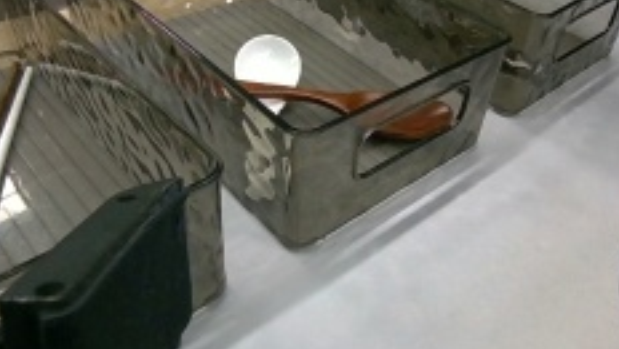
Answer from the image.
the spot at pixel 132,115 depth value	11.0 inches
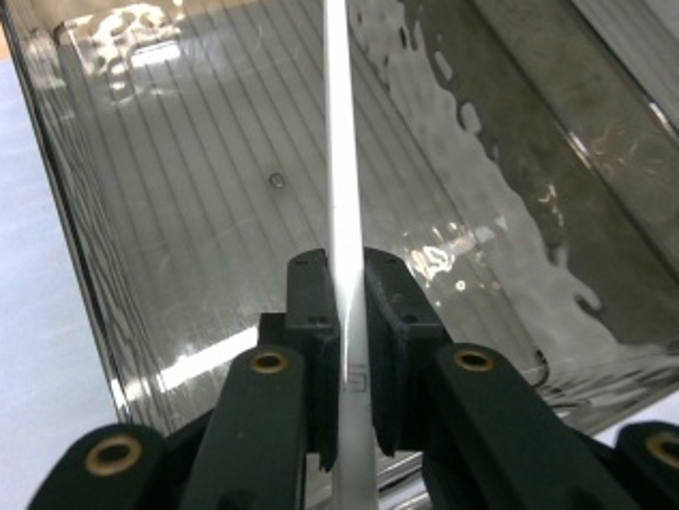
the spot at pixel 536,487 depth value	1.9 inches
